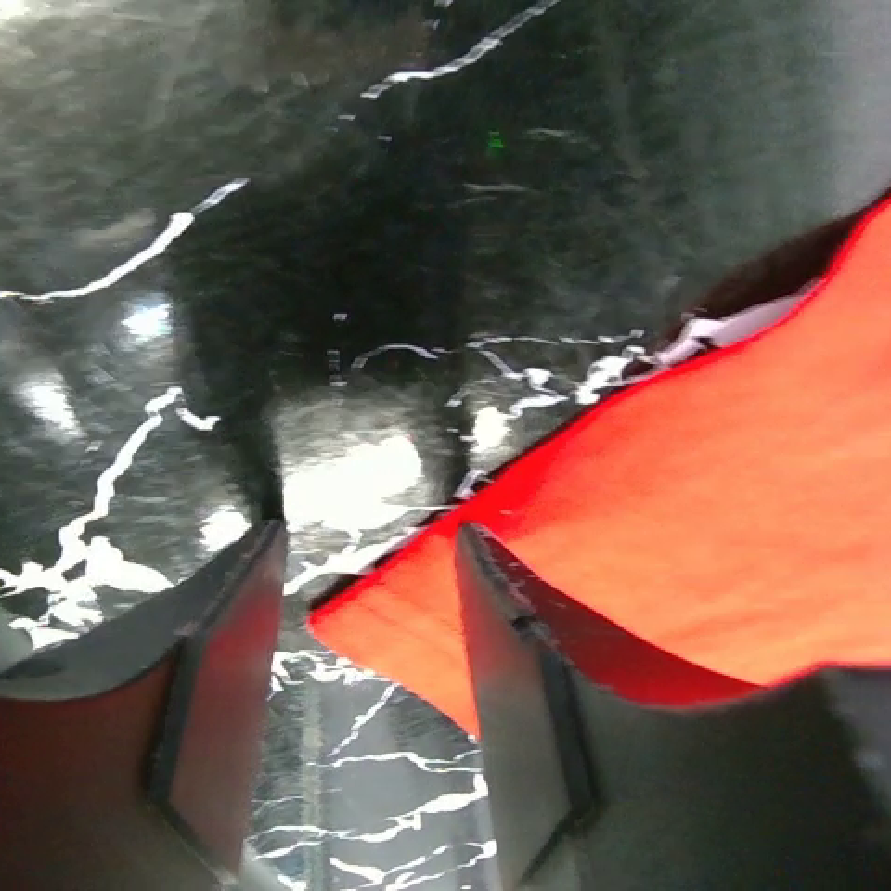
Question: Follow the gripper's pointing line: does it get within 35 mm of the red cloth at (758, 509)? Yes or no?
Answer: No

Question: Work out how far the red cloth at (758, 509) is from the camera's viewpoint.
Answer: 155 mm

